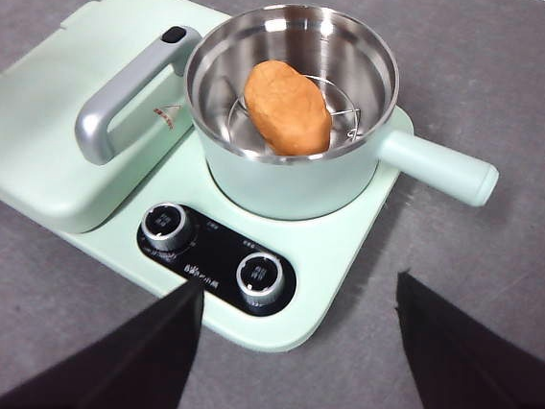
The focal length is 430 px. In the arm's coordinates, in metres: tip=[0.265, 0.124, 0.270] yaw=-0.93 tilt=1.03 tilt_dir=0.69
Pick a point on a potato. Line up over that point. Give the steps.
Potato: at (286, 107)
Spot straight below the gripper: below the image
Offset right in the image: about -0.016 m
Offset up in the image: about 0.179 m
Image right, in the arm's axes = (cos(yaw), sin(yaw)) = (cos(-0.93), sin(-0.93)) = (0.598, -0.802)
Image up, in the arm's axes = (-sin(yaw), cos(yaw)) = (0.802, 0.598)
Move = offset right * image right + offset up * image up = -0.016 * (0.598, -0.802) + 0.179 * (0.802, 0.598) = (0.134, 0.120) m
Goal = tip + move = (0.265, 0.124) + (0.134, 0.120) = (0.399, 0.244) m
Distance to move = sqrt(0.134^2 + 0.120^2) = 0.180 m
Lined up already (within 0.02 m)? 0.180 >= 0.02, so no
